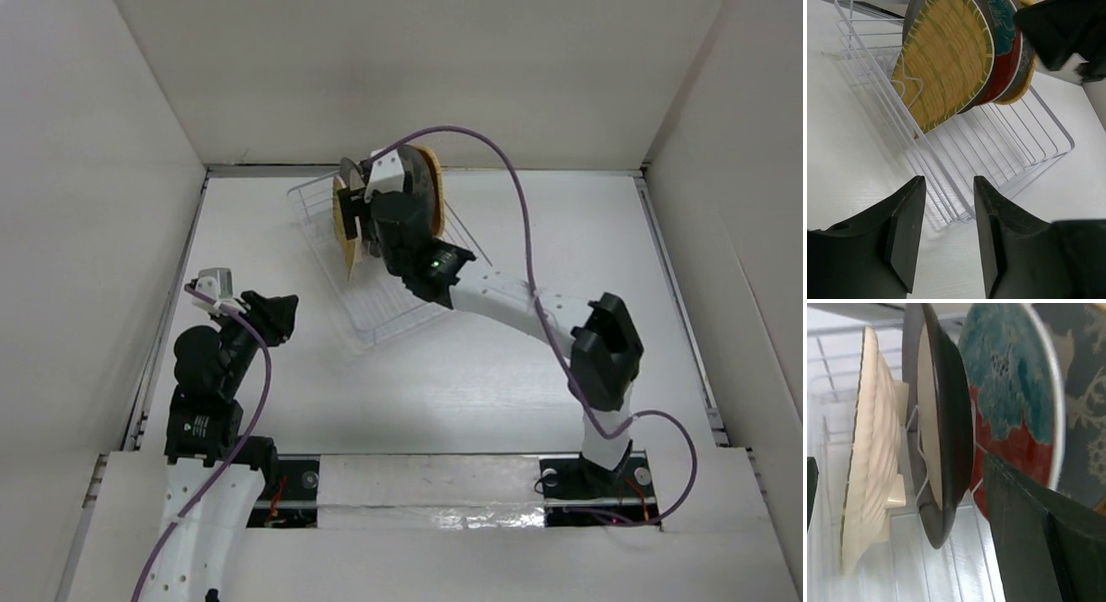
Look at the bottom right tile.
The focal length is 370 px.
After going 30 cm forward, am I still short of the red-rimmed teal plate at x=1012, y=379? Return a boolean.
False
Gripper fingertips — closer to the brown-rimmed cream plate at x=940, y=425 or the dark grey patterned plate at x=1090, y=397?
The brown-rimmed cream plate.
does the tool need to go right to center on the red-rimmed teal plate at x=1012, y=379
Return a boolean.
True
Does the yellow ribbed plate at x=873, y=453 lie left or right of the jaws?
Left.
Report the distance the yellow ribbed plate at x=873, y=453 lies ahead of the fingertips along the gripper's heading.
3.2 cm.
